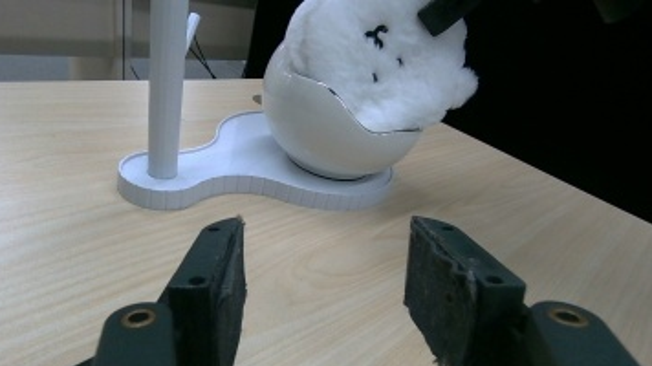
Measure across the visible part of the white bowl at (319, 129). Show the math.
True size: about 11.2 cm
Opposite edges: (264, 91), (390, 166)
Size in pixels = sqrt((390 - 264)^2 + (166 - 91)^2) = 147 px
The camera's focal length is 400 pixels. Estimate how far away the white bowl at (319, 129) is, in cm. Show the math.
Depth = focal length * true size / size in pixels = 400 * 11.2 / 147 = 30.5 cm
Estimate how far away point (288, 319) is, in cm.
21.0
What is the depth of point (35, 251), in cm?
20.8
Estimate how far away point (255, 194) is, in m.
0.308
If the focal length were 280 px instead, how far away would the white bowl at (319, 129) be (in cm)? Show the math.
Depth = focal length * true size / size in pixels = 280 * 11.2 / 147 = 21.3 cm
